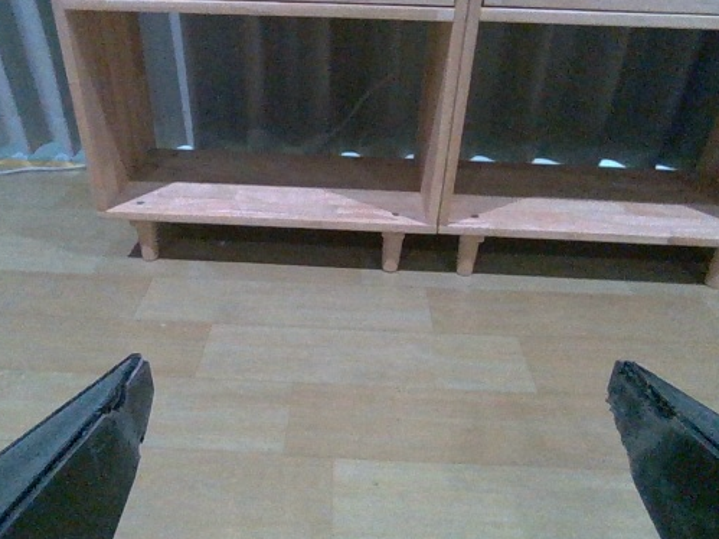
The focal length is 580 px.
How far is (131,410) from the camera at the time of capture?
0.298ft

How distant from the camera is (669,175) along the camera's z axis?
4.098 feet

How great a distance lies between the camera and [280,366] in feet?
2.852

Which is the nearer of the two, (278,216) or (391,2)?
(391,2)

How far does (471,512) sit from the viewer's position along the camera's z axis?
683 mm

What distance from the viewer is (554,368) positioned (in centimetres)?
89.9

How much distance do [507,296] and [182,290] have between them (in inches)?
22.95

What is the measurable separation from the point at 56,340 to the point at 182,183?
1.274ft

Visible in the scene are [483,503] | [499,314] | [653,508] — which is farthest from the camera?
[499,314]

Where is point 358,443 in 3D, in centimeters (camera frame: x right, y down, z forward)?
(-0.3, 22.7, 75.8)

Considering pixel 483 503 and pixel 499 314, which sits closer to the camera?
pixel 483 503

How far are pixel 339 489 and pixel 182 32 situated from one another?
93.2 centimetres

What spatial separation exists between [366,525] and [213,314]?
0.448 m

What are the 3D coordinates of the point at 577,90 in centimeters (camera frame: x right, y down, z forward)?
(45.4, -37.6, 121.9)

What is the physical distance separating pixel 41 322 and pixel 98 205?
0.765 feet

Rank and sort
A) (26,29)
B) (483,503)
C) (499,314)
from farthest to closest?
(26,29), (499,314), (483,503)

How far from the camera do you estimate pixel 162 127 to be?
1.263 m

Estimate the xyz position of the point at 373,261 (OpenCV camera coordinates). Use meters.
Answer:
(0.027, -0.016, 1.124)

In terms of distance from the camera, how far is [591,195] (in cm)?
116.0

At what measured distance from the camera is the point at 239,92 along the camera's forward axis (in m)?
1.214

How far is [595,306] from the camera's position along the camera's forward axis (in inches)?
40.95

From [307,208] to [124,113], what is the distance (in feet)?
1.293

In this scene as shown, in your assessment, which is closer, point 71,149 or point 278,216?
point 278,216
